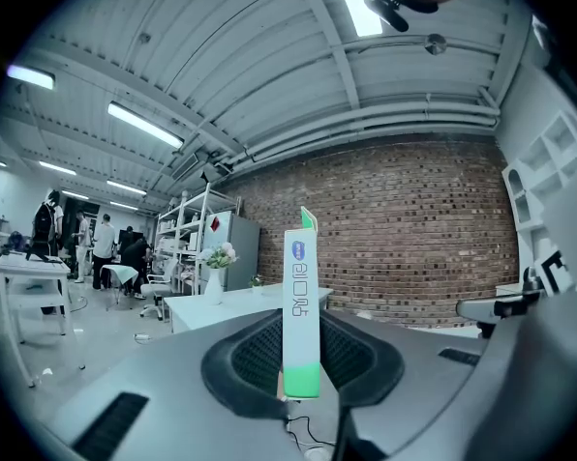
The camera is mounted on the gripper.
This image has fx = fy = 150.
[INFO] point x=268, y=206 z-depth (m): 2.16
[INFO] nearer to lens (point x=336, y=235 / point x=254, y=124): point x=336, y=235
[INFO] estimated depth of point x=303, y=156 (m): 2.02
[INFO] range to point x=321, y=106 (m): 1.58
[INFO] point x=234, y=184 camera range (m): 2.75
